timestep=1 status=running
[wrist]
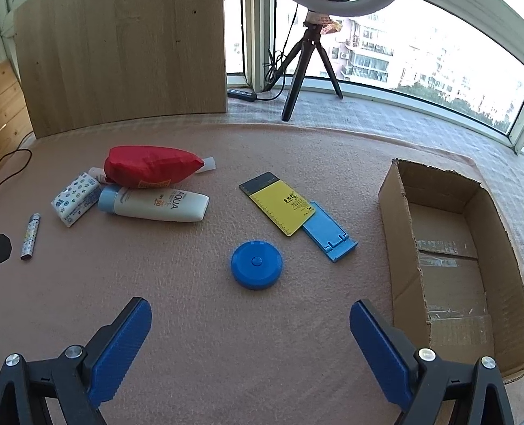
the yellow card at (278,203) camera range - 0.298m.
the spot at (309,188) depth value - 0.320m.
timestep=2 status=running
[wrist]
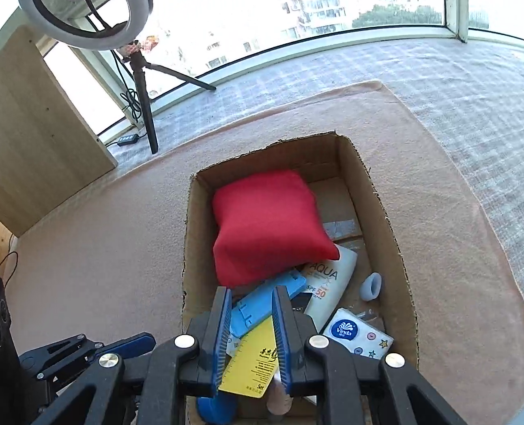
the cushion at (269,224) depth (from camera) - 0.212m.
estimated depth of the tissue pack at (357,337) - 0.161m.
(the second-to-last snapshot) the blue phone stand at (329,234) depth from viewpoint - 0.270m.
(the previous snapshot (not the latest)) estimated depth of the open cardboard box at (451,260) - 0.247m.
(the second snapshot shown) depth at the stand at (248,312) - 0.195m.
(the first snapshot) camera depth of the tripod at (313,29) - 0.364m.
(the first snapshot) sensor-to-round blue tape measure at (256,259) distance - 0.238m.
